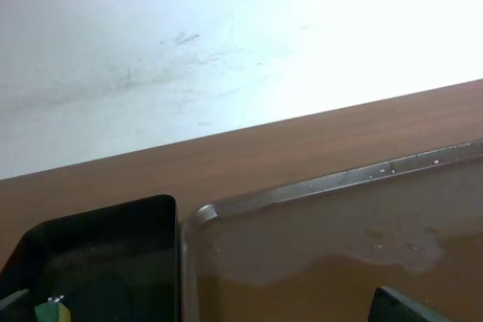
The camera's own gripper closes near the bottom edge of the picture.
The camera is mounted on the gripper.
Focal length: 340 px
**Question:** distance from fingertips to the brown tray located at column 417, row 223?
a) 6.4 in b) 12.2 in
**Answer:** b

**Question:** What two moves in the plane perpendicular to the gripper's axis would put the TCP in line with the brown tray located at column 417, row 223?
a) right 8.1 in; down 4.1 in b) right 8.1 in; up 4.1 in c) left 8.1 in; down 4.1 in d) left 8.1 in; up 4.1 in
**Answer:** a

